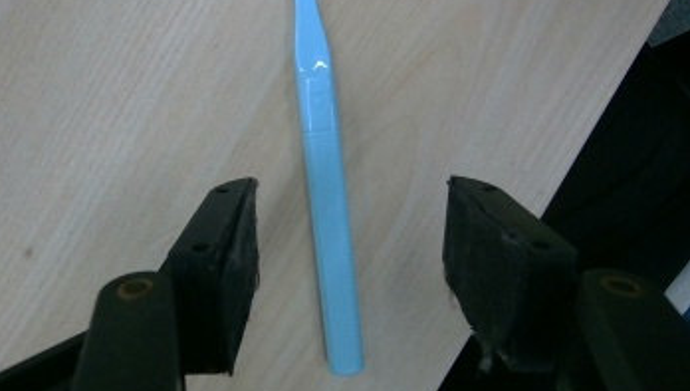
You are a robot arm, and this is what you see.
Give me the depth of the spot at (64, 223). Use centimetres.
13.5 centimetres
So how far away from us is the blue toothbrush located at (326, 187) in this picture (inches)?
5.6 inches
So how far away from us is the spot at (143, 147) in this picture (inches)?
5.4 inches
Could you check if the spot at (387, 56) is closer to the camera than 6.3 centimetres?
Nope
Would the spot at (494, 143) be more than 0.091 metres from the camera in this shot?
Yep
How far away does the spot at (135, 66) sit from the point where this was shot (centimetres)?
13.3 centimetres
